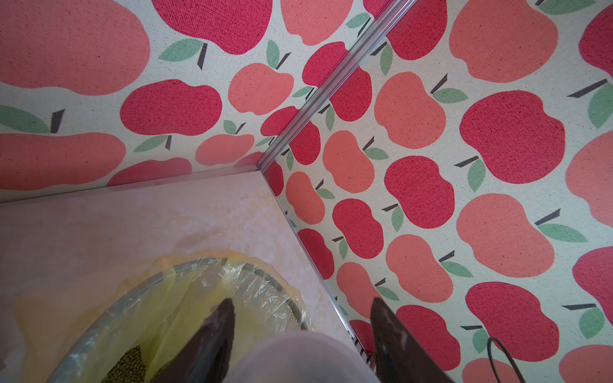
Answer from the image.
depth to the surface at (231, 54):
15 in.
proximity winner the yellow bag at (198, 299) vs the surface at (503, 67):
The yellow bag at (198, 299).
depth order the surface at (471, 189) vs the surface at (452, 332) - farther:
The surface at (452, 332).
